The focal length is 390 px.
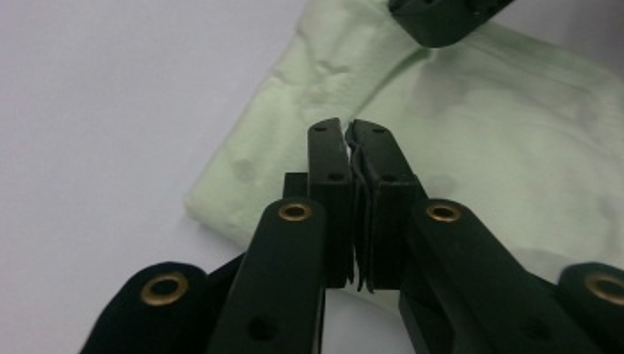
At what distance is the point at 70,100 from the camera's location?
18.6 cm

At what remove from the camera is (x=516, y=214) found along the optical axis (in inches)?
4.10

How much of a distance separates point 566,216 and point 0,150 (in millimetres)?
225

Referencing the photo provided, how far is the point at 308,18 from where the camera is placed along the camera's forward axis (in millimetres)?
140

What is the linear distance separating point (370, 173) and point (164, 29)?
179 mm

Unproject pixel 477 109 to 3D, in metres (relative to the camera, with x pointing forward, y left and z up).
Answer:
(0.125, -0.054, 0.022)

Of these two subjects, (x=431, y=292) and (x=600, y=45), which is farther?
(x=600, y=45)

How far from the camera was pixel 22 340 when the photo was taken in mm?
129

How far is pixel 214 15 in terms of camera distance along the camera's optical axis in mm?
204

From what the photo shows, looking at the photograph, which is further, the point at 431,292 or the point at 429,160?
the point at 429,160

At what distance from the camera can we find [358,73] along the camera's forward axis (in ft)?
0.43

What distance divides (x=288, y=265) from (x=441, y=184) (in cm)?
7.0

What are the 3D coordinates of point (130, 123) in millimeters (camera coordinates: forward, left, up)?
(172, 81, 24)

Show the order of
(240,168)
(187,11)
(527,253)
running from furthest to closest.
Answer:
(187,11)
(240,168)
(527,253)

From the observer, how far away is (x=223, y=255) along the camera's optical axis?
132 mm

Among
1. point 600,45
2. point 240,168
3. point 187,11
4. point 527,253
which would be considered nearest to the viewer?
point 527,253

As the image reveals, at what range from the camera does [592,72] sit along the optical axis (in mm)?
128

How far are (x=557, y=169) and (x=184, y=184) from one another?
13.0 centimetres

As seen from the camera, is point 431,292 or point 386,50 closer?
point 431,292

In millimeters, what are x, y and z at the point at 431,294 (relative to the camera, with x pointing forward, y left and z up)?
(63, -19, -19)

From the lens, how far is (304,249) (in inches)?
2.22

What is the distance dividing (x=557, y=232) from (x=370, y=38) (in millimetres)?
83
